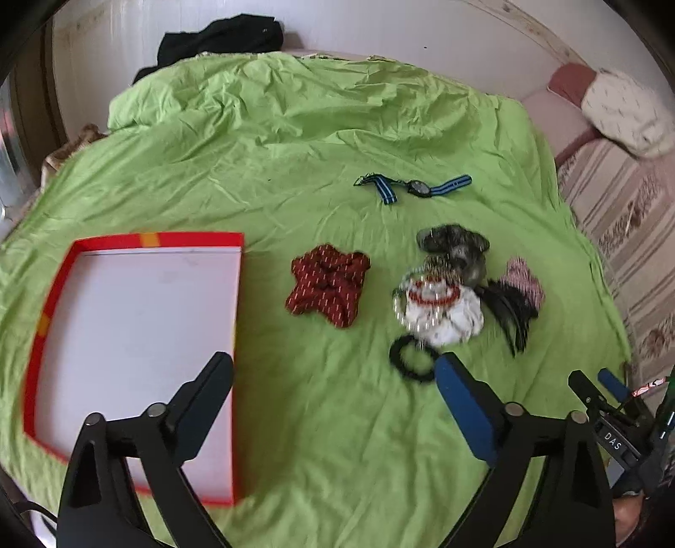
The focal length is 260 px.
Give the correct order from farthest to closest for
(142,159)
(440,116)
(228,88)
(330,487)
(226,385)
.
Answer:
(440,116), (228,88), (142,159), (330,487), (226,385)

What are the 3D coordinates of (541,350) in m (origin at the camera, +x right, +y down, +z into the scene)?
(0.274, 0.091, 0.256)

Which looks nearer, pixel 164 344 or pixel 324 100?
pixel 164 344

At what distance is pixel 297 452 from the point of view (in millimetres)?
175

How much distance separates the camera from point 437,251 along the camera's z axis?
312 mm

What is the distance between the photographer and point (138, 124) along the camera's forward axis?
385 millimetres

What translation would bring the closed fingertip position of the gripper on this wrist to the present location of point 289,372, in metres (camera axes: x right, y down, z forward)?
(-0.041, 0.046, 0.087)

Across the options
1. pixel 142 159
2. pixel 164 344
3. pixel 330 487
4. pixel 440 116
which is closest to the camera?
pixel 330 487

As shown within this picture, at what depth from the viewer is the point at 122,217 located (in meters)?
0.282

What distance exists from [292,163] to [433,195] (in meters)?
0.251

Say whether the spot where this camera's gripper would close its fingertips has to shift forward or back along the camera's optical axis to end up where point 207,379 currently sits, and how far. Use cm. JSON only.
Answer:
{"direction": "back", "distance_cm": 4.9}

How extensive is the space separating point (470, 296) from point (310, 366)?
0.193m

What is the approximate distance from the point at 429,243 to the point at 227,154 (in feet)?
1.244

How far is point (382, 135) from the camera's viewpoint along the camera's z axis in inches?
16.87

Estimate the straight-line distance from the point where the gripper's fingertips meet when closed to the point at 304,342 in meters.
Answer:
0.111

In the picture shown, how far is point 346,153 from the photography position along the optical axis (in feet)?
1.377

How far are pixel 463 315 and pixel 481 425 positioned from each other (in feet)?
0.694

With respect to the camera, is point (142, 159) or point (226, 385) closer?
point (226, 385)

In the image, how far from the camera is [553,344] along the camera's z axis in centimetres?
26.4

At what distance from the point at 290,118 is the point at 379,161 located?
0.187 meters

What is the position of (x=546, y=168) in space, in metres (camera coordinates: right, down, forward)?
(0.539, -0.291, 0.452)

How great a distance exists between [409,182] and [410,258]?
183 millimetres

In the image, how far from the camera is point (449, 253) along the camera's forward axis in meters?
0.290

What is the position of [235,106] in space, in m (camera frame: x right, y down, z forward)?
(-0.193, -0.340, 0.389)

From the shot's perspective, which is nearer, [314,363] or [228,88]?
[314,363]

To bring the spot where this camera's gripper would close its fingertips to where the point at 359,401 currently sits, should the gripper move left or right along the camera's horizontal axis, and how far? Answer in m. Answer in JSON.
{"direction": "right", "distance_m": 0.021}

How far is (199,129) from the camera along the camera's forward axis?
383 mm
